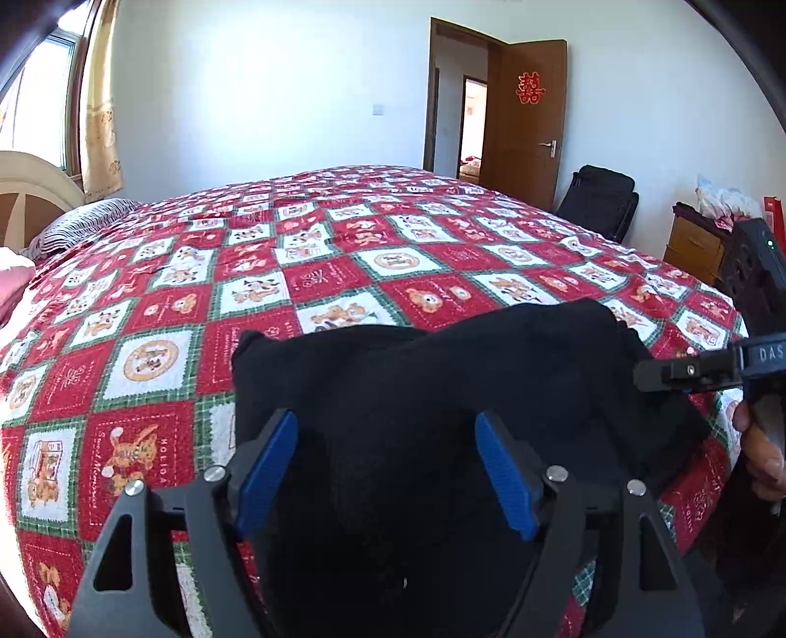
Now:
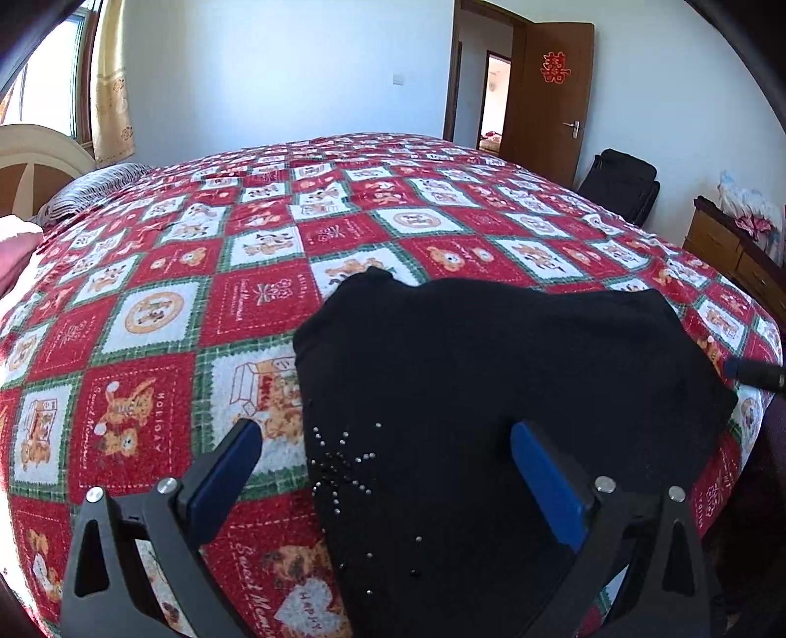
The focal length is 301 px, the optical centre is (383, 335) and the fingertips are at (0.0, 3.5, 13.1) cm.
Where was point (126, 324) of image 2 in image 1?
[124, 371]
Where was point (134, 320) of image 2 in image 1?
[133, 367]
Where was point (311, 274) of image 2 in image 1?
[297, 321]
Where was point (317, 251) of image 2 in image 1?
[302, 297]
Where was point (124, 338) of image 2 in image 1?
[124, 385]
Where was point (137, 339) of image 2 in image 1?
[136, 387]
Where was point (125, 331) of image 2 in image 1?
[124, 378]
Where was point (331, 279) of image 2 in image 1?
[317, 326]
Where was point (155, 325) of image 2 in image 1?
[153, 373]
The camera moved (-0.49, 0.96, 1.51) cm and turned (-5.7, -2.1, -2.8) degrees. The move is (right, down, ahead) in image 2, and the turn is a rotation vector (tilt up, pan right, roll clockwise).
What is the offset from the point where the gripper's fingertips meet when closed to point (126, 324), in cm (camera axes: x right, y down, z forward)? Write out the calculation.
In image 1: (124, 371)
Lens distortion: too large to triangulate
Depth by eye: about 16.7 cm
Right of the camera: about -19.7 cm
Down from the camera: about -0.8 cm
From the fingertips = (right, down, depth) - fingertips = (-19.7, -0.8, 16.7) - (0.0, 3.5, 13.1) = (-19.7, -4.3, 3.6) cm
Between the fingers? no
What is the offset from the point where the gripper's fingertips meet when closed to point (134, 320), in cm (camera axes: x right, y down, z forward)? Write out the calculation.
In image 1: (133, 367)
Lens distortion: too large to triangulate
Depth by eye: about 17.2 cm
Right of the camera: about -19.1 cm
Down from the camera: about -1.1 cm
From the fingertips = (right, down, depth) - fingertips = (-19.1, -1.1, 17.2) - (0.0, 3.5, 13.1) = (-19.1, -4.6, 4.1) cm
Between the fingers? no
